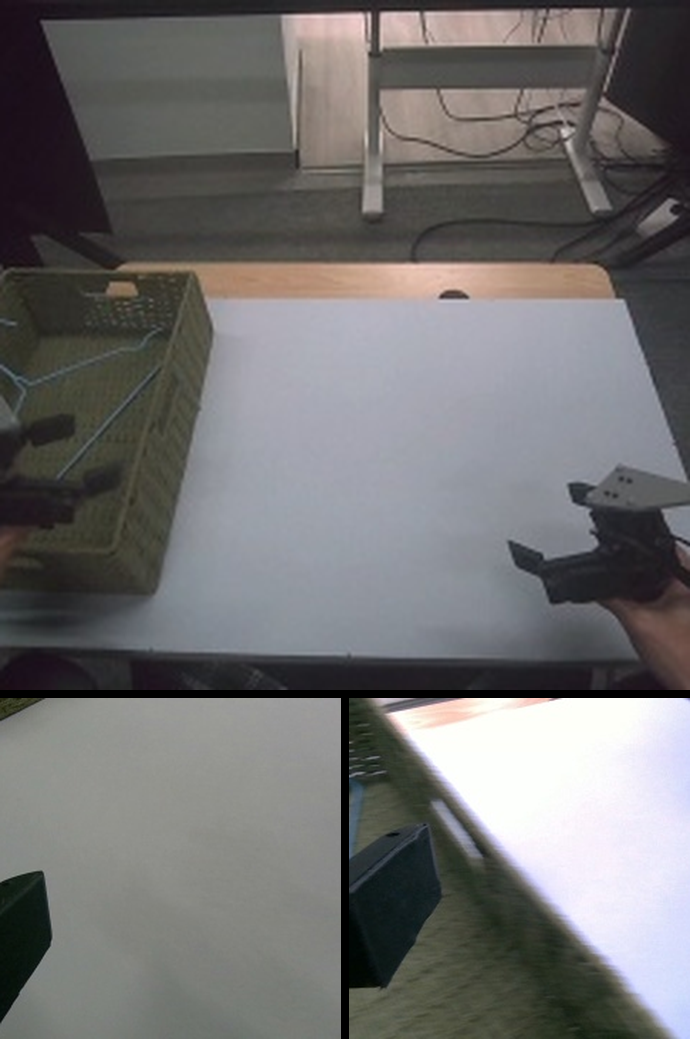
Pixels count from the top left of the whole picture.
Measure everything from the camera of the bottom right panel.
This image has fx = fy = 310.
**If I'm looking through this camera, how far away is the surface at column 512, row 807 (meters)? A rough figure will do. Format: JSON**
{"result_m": 0.36}

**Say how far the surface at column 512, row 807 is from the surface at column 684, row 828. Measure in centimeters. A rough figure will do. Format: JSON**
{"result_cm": 21}

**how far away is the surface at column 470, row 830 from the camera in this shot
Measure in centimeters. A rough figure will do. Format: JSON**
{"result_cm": 21}

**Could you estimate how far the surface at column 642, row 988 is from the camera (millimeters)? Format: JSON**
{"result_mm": 243}

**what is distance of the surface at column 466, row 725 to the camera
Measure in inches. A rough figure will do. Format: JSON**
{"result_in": 18}

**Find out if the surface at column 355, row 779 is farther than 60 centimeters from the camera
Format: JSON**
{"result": false}

